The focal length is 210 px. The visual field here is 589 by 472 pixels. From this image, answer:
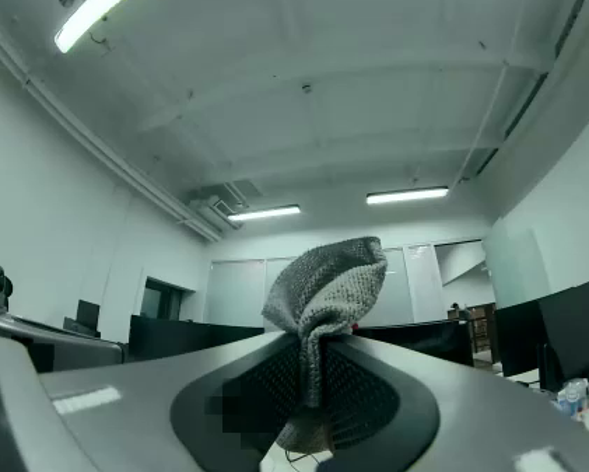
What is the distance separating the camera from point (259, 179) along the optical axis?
3.761 m

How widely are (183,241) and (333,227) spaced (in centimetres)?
275.7

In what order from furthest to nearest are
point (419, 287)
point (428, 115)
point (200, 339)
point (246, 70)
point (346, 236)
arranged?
point (346, 236) → point (419, 287) → point (428, 115) → point (246, 70) → point (200, 339)

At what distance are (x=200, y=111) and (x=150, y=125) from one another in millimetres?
667

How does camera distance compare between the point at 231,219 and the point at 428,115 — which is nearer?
the point at 428,115

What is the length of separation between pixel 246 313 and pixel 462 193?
4.397 meters

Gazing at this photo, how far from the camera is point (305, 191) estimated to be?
4.071m

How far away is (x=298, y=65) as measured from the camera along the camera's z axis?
5.459 feet

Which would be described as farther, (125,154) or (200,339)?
(125,154)

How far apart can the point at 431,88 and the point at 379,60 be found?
0.926m

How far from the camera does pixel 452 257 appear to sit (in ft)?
9.369

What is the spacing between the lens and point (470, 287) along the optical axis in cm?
261.3

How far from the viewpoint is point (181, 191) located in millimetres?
3628

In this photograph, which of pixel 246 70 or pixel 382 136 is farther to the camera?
pixel 382 136

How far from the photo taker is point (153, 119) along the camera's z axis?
213.8 cm

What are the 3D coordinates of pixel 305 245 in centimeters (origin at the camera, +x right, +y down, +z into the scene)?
(19.2, 17.0, 364.1)

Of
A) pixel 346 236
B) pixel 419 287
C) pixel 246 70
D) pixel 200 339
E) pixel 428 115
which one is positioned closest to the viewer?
pixel 200 339

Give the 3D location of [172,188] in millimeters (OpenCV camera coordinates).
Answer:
(-2141, -813, 3417)

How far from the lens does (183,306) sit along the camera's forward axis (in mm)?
3830

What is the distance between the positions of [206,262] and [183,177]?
1.688 meters

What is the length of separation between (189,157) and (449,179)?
455.3 cm

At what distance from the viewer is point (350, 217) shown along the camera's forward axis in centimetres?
360.4

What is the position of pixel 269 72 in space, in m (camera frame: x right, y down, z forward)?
(-0.274, -1.584, 1.735)
